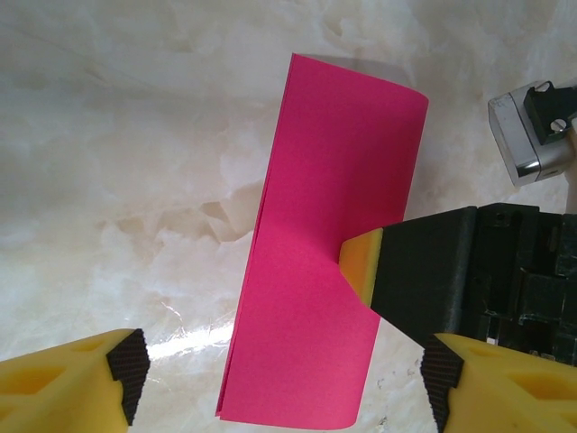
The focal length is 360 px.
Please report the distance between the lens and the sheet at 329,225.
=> approximately 19.4 centimetres
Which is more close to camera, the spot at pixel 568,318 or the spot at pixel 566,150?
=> the spot at pixel 568,318
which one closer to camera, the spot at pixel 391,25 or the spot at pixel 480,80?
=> the spot at pixel 391,25
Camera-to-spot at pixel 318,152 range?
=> approximately 18.7 centimetres
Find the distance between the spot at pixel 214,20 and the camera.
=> approximately 15.1 centimetres
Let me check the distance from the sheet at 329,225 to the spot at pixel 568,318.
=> approximately 10.8 centimetres
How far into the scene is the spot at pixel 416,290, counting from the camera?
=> approximately 14.2 centimetres
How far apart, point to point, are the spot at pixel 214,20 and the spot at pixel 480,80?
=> approximately 22.1 centimetres
